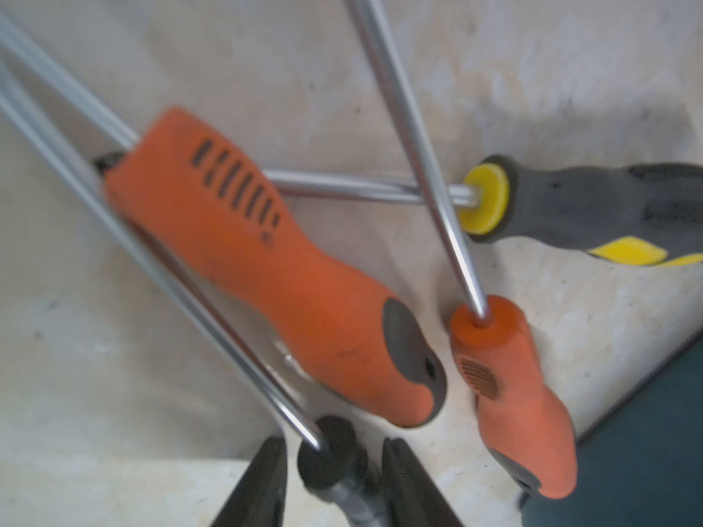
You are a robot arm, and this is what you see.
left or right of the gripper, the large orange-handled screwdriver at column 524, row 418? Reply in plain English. The lateral correction needed for the large orange-handled screwdriver at column 524, row 418 is to the right.
